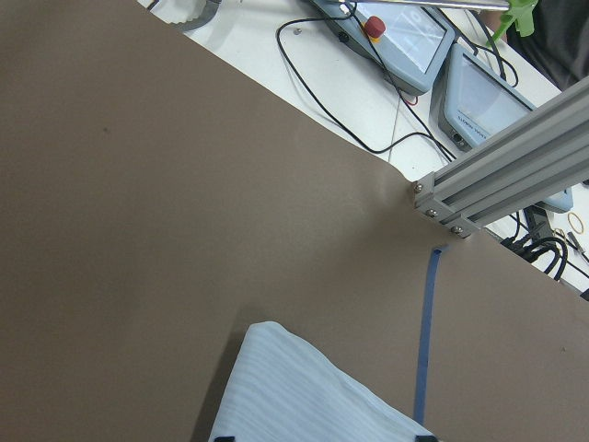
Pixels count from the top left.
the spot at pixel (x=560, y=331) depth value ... 44 centimetres.
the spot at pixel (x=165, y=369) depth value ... 23 centimetres.
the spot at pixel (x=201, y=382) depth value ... 24 centimetres.
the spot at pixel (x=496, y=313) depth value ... 40 centimetres.
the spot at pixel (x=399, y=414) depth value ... 30 centimetres.
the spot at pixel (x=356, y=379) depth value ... 29 centimetres.
